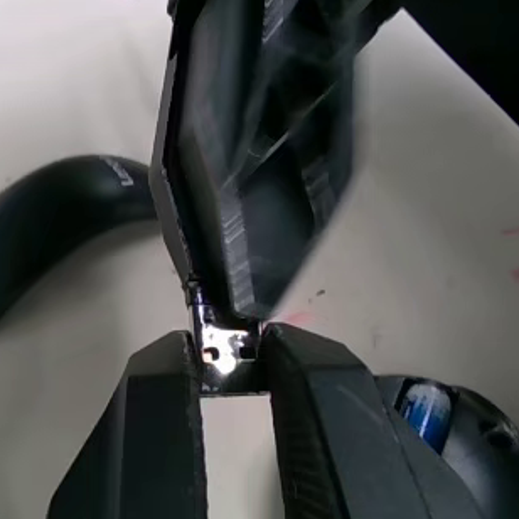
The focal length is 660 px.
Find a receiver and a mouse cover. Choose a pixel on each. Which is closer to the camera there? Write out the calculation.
Receiver: pixel (219, 347), depth ~ 9.7 cm
Mouse cover: pixel (32, 241), depth ~ 26.4 cm
Comparison: 9.7 < 26.4
Closer: receiver
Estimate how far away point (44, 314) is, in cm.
26.3
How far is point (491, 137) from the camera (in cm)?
28.8
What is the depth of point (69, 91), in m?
0.37
